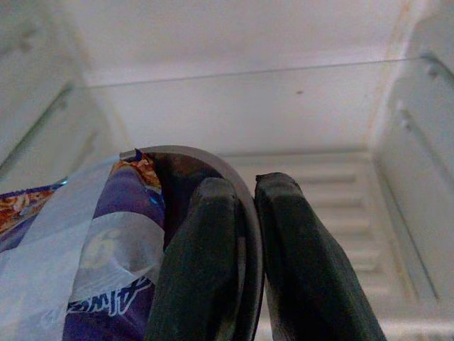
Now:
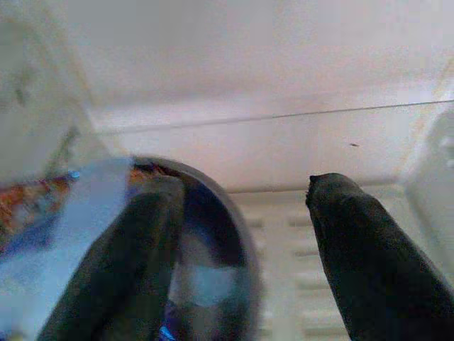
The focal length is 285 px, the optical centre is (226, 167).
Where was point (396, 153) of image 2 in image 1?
[360, 119]
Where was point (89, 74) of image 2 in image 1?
[83, 35]
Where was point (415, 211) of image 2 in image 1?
[381, 176]
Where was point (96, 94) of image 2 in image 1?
[90, 54]
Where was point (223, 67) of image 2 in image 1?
[195, 29]
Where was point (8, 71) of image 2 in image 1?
[15, 25]
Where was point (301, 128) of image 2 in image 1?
[269, 90]
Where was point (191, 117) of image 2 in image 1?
[171, 77]
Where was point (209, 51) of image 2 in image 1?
[182, 14]
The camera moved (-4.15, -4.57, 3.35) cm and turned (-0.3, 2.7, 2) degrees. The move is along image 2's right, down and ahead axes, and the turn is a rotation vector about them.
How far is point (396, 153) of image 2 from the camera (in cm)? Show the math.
Match in image 1: (360, 119)
Lens distortion: small
Corrected for the turn = (360, 119) rotated by (0.3, -2.7, -2) degrees = (342, 114)
Shift in x = 342 - 396 = -54 px
Pixels from centre = 342 - 226 = 116 px
Depth = (focal length * move right - pixels from centre * move ahead) / shift = (285 * (-4.15) - 116 * 3.35) / (-54) = (-1182.75 - 388.6) / (-54) = -1571.35 / (-54) = 29.1 cm
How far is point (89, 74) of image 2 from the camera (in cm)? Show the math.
Match in image 1: (83, 35)
Lens distortion: small
Corrected for the turn = (83, 35) rotated by (0.3, -2.7, -2) degrees = (61, 35)
Shift in y = 35 - 74 = -39 px
Pixels from centre = 35 - 167 = -132 px
Depth = (focal length * move down - pixels from centre * move ahead) / shift = (285 * (-4.57) - (-132) * 3.35) / (-39) = (-1302.45 - (-442.2)) / (-39) = -860.25 / (-39) = 22.1 cm
